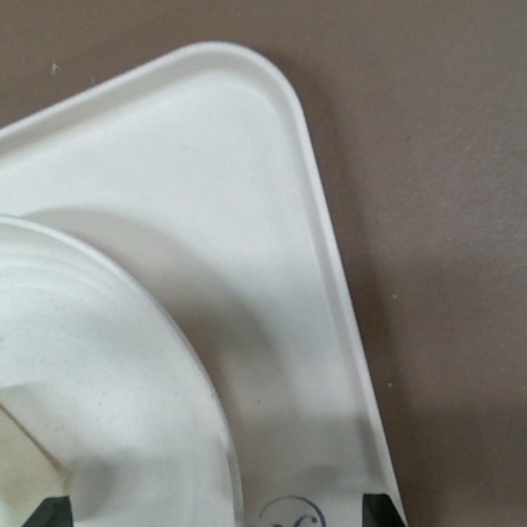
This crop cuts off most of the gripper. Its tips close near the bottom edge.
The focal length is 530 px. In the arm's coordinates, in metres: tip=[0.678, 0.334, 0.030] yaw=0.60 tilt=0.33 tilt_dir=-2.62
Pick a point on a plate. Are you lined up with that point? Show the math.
Plate: at (2, 307)
Spot straight below the gripper: (252, 469)
Error right in the picture: about -0.107 m
Error up in the picture: about 0.059 m
Picture right, in the arm's axes = (cos(yaw), sin(yaw)) = (cos(0.60), sin(0.60)) = (0.825, 0.565)
Picture up, in the arm's axes = (-sin(yaw), cos(yaw)) = (-0.565, 0.825)
Move = error right * picture right + error up * picture up = -0.107 * (0.825, 0.565) + 0.059 * (-0.565, 0.825) = (-0.122, -0.012) m
Goal = tip + move = (0.678, 0.334) + (-0.122, -0.012) = (0.556, 0.322) m
Length of the move = sqrt((-0.122)^2 + (-0.012)^2) = 0.123 m
Lined up (within 0.02 m)? 0.123 >= 0.02, so no
